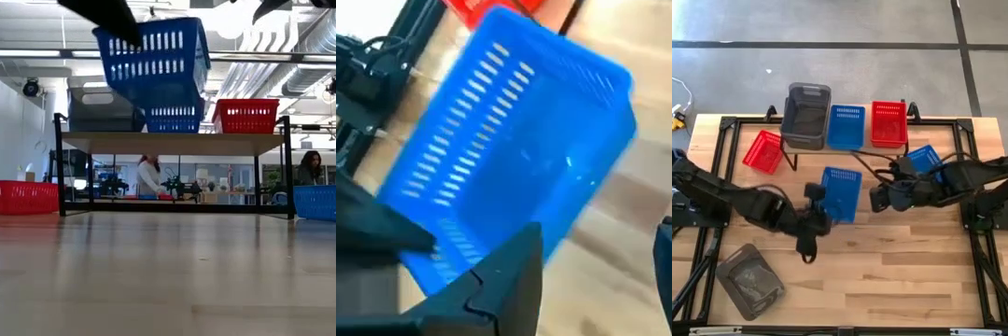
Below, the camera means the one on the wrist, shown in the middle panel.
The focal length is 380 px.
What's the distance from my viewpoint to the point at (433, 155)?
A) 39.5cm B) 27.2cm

B

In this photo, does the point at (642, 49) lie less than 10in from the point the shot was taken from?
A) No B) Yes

A

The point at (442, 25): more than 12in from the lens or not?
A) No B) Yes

B

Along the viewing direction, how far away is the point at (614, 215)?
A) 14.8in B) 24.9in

A

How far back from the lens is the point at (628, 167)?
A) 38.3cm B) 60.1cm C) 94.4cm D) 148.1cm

A

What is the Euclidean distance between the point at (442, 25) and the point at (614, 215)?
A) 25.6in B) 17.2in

B

